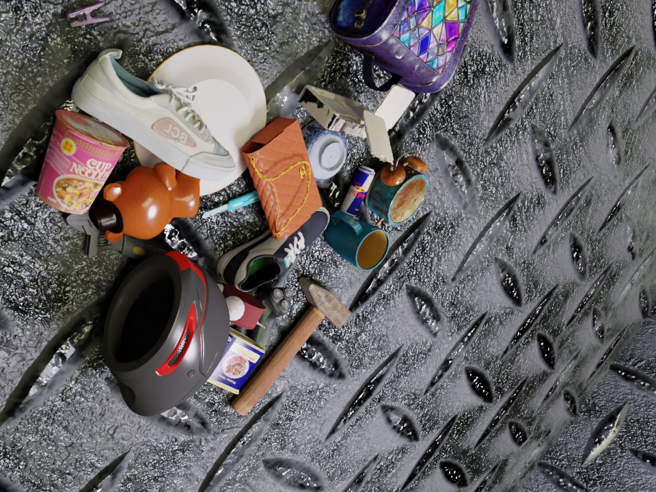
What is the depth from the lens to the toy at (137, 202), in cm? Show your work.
Opposite edges: (98, 229), (196, 178)
Real size across the view ≈ 15.6 cm
Apparent size = √((196 - 98)² + (229 - 178)²) = 110 px
Focal length ≈ 630 px
Distance from the camera = focal length × real size / apparent size = 630 × 15.6 / 110 = 89.3 cm
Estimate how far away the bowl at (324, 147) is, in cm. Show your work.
Opposite edges: (316, 121), (316, 180)
Real size across the view ≈ 10.1 cm
Apparent size = 180 - 121 = 59 px
Distance from the camera = focal length × real size / apparent size = 630 × 10.1 / 59 = 107.8 cm
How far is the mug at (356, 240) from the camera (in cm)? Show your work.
Opposite edges: (326, 228), (385, 256)
Real size across the view ≈ 12.2 cm
Apparent size = √((385 - 326)² + (256 - 228)²) = 65 px
Distance from the camera = focal length × real size / apparent size = 630 × 12.2 / 65 = 118.2 cm
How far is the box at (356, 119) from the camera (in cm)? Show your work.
Opposite edges: (297, 98), (413, 98)
Real size across the view ≈ 18.4 cm
Apparent size = 413 - 297 = 116 px
Distance from the camera = focal length × real size / apparent size = 630 × 18.4 / 116 = 99.9 cm
